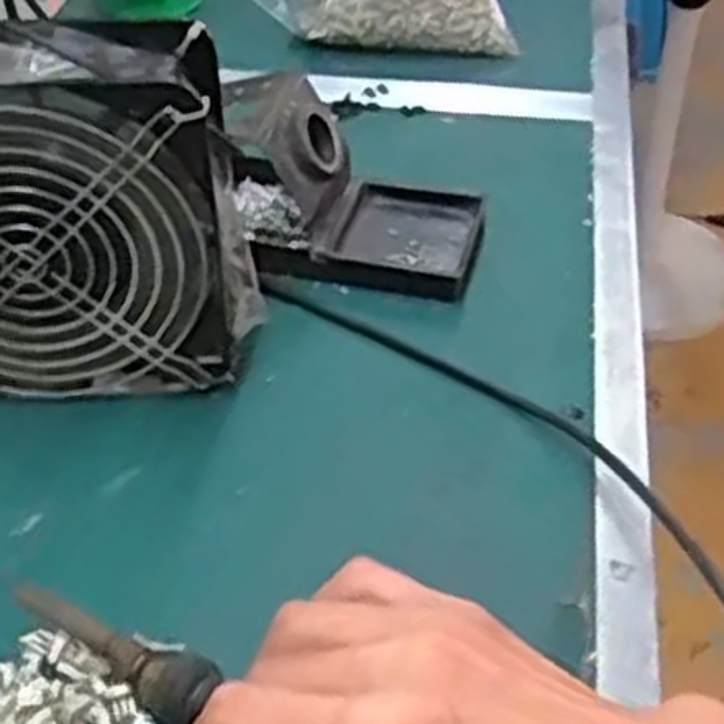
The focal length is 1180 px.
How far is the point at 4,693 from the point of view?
0.39 m

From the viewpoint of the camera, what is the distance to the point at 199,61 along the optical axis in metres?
0.44

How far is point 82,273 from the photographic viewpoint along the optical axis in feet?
1.47

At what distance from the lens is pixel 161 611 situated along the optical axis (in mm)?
435

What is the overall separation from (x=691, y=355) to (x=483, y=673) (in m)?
1.23

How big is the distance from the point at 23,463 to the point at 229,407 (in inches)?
3.36

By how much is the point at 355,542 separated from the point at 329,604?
0.349ft

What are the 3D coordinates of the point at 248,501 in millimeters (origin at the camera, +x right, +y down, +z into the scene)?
(-44, 54, 465)

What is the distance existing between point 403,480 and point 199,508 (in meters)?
0.08

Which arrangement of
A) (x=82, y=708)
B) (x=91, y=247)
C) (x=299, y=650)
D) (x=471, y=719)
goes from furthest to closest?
(x=91, y=247) → (x=82, y=708) → (x=299, y=650) → (x=471, y=719)

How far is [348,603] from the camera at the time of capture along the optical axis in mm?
354

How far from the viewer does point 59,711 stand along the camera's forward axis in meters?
0.38

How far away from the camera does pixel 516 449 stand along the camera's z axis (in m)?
0.48

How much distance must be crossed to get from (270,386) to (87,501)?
0.09 metres

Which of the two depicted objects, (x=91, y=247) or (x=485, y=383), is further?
(x=485, y=383)

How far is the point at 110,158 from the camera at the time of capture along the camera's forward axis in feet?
1.37

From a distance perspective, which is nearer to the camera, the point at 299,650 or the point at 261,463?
the point at 299,650

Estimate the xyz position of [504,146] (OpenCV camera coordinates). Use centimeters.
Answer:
(7.7, -11.6, 63.1)

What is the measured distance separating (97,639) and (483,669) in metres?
0.11

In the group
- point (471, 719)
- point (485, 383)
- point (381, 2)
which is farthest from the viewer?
point (381, 2)

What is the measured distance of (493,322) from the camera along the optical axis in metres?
0.53

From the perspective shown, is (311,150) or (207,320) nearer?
(207,320)

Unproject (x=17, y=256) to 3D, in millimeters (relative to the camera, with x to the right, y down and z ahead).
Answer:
(-131, -40, 441)
